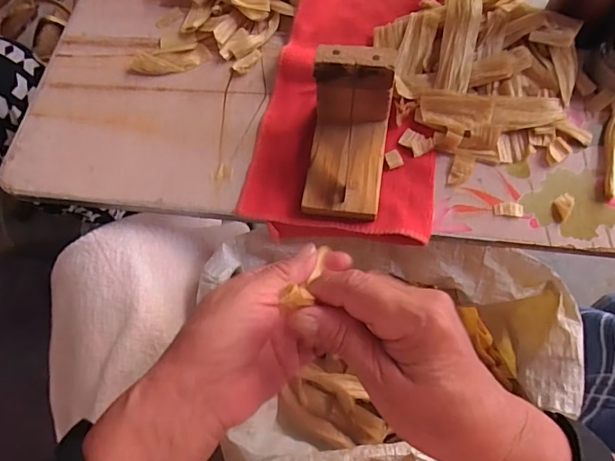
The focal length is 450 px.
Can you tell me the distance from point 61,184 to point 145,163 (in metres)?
0.072

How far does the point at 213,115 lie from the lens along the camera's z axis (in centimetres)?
41.7

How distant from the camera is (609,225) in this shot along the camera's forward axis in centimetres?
34.3

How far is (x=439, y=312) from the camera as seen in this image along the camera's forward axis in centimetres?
21.2

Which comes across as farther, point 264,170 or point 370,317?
point 264,170

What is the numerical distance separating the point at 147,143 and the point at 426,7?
0.944 feet

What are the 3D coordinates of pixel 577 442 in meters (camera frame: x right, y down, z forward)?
(0.136, 0.107, 0.218)

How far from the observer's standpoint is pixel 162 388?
0.773ft

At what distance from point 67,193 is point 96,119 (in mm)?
80

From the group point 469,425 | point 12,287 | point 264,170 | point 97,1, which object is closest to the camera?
point 469,425

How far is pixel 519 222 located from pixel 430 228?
72mm

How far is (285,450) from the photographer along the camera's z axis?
0.378 meters

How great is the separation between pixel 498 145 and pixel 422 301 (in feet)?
0.717

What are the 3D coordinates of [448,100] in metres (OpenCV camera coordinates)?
(0.121, -0.111, 0.376)

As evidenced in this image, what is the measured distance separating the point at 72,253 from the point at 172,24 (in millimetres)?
251

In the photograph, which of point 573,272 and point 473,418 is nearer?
point 473,418

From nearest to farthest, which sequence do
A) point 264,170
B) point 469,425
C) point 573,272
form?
point 469,425 < point 264,170 < point 573,272

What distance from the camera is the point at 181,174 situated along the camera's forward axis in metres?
0.395

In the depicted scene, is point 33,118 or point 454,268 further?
point 33,118

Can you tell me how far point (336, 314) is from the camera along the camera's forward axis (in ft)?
0.755

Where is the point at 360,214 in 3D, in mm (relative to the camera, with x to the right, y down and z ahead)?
(42, -13, 349)

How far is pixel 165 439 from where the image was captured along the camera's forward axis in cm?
23.4

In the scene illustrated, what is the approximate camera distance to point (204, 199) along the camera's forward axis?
385 millimetres
